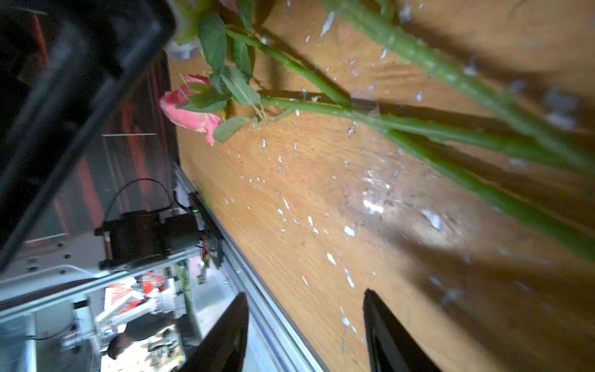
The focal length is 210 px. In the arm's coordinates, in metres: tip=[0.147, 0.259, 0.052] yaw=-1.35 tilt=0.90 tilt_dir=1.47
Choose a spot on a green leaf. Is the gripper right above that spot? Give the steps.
Green leaf: pixel (211, 26)
Where the gripper would land: (361, 264)
Gap right in the image ≈ -0.154 m
Gap up in the image ≈ 0.161 m
Image right, in the arm's axes = (cos(yaw), sin(yaw)) = (cos(-1.35), sin(-1.35)) = (0.219, -0.976)
Image up, in the arm's axes = (-sin(yaw), cos(yaw)) = (0.976, 0.219)
Move = gap right × image right + gap up × image up = -0.154 × (0.219, -0.976) + 0.161 × (0.976, 0.219) = (0.123, 0.186) m
New position = tip + move = (0.147, 0.259) + (0.123, 0.186) = (0.270, 0.445) m
Distance to move = √(0.123² + 0.186²) = 0.223 m
Lined up (within 0.02 m)? 0.223 ≥ 0.02, so no
